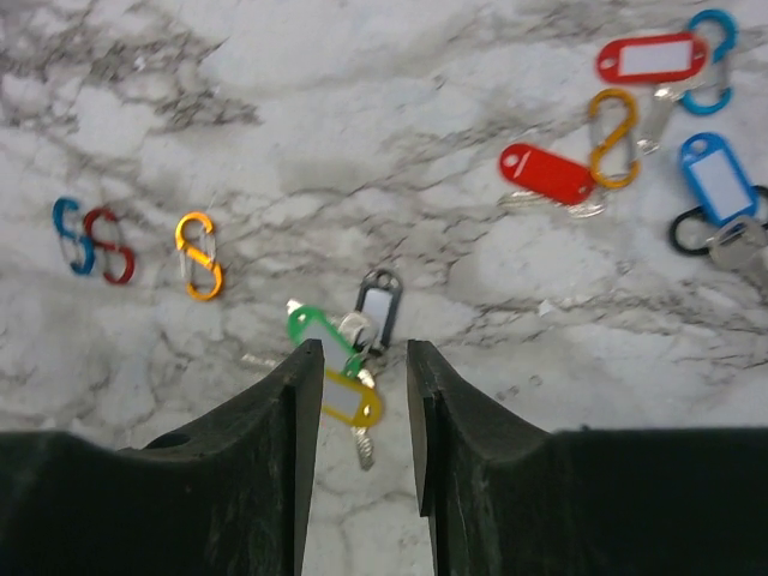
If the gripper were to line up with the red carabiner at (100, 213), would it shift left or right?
Left, no doubt.
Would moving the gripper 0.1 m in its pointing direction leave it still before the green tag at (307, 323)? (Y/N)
N.
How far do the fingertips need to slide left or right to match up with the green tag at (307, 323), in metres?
0.034 m to the left, roughly.
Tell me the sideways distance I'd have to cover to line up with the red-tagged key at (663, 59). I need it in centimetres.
About 14.6 cm to the right, I think.
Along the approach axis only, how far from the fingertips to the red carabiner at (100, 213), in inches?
Roughly 5.4 in.
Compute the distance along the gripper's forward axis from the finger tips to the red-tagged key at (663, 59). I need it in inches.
6.0 in along the approach axis.
